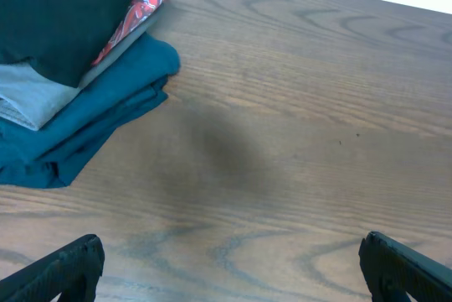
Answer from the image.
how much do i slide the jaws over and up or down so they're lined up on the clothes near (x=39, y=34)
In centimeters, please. 18 centimeters to the left and 6 centimeters up in the end effector's frame.
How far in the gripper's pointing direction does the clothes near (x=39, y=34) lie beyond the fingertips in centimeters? It's 20 centimeters.
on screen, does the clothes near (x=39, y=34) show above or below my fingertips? The clothes near (x=39, y=34) appears above the fingertips in the image.
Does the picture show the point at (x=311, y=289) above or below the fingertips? In the picture, the point at (x=311, y=289) is below the fingertips.
